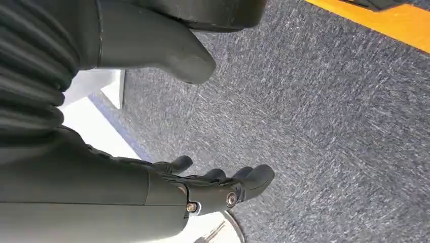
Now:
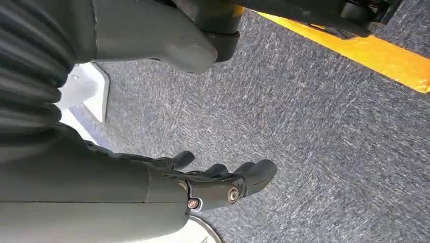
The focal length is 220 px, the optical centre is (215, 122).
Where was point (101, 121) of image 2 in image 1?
[118, 108]
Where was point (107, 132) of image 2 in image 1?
[124, 119]
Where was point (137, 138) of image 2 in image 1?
[154, 124]
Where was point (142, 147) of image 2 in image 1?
[159, 133]
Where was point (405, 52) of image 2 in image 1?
out of view
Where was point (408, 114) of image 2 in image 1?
out of view
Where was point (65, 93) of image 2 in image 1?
[83, 81]
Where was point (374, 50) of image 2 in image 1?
[413, 22]
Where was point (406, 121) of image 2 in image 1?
out of view
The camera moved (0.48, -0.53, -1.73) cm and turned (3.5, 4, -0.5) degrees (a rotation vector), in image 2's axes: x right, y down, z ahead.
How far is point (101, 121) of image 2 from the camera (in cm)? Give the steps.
In image 1: (118, 108)
Lens distortion: small
Corrected for the turn = (118, 108) rotated by (-3.5, -4, 0.5) degrees = (99, 120)
Parallax in x = 99 - 101 = -2 px, too small to triangulate
Depth by eye ≈ 134.3 cm
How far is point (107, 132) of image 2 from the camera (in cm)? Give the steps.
In image 1: (124, 119)
Lens distortion: small
Corrected for the turn = (124, 119) rotated by (-3.5, -4, 0.5) degrees = (105, 132)
Parallax in x = 105 - 107 = -2 px, too small to triangulate
Depth by eye ≈ 133.6 cm
